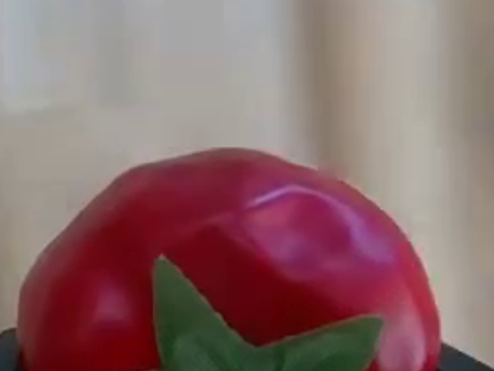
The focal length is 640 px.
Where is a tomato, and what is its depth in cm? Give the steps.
Pixel: (289, 250)
Edges: (22, 348), (434, 304)
Size in the image = sqrt((434 - 22)^2 + (348 - 304)^2) = 414 px
Actual size ≈ 5.5 cm
Depth = focal length * actual size / size in the image = 640 * 5.5 / 414 = 8.5 cm
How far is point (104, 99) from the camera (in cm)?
18.6
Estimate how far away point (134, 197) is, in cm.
8.7
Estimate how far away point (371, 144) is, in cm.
19.6
